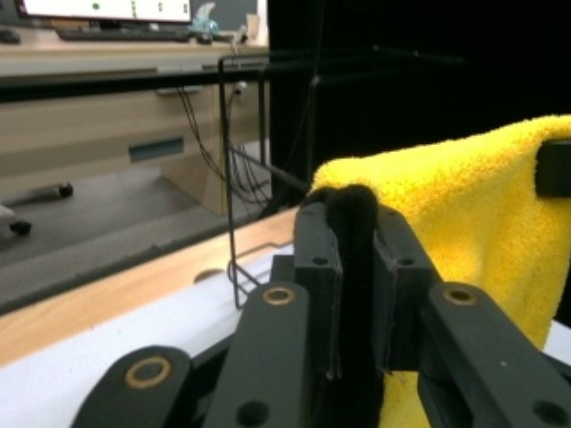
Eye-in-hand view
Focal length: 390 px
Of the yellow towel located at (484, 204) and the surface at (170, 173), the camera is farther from the surface at (170, 173).
